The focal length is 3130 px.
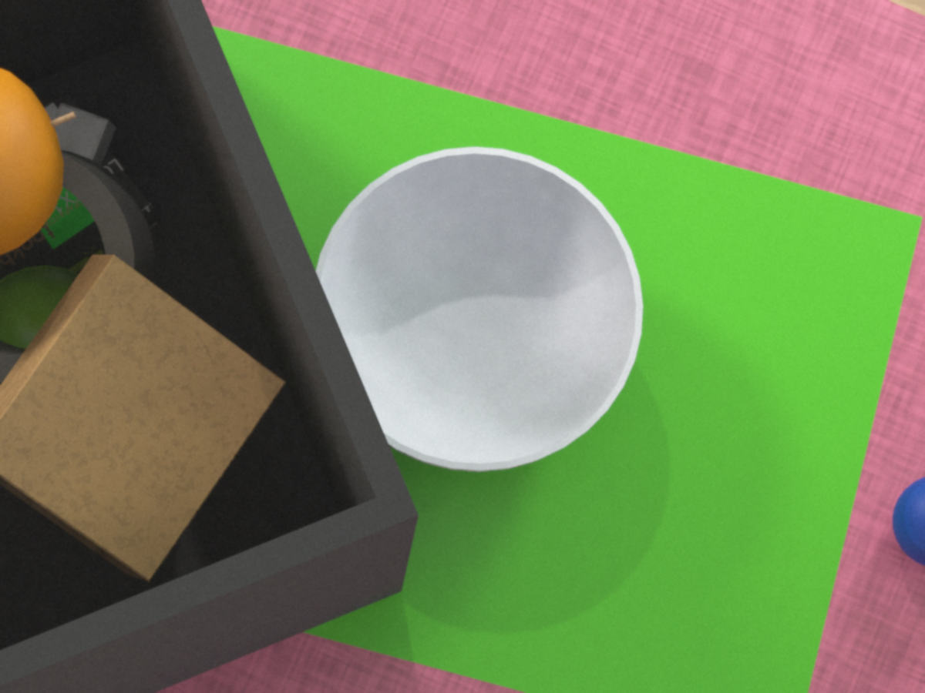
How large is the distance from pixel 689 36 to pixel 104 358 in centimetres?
37.2

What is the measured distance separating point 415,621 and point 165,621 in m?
0.236

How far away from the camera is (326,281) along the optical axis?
140.6 centimetres

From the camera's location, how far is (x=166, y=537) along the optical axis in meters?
1.274

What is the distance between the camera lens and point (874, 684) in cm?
142.9

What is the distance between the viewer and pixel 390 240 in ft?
4.723

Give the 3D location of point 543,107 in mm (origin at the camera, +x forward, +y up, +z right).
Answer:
(1479, 113, 38)

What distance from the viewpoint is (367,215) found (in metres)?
1.418

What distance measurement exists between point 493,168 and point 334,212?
8.6 centimetres

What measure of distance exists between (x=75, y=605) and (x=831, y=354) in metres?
0.367

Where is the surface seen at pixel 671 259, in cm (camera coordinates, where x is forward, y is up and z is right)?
(146.6, 4.1, 9.8)

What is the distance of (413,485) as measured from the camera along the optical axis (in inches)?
56.59

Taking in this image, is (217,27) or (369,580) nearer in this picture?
(369,580)

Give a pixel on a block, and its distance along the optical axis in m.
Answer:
(84, 133), 1.406 m

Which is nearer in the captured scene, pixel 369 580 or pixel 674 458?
pixel 369 580

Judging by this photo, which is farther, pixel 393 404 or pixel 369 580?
pixel 393 404

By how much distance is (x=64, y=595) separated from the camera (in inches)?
55.74

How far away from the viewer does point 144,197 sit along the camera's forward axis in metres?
1.427
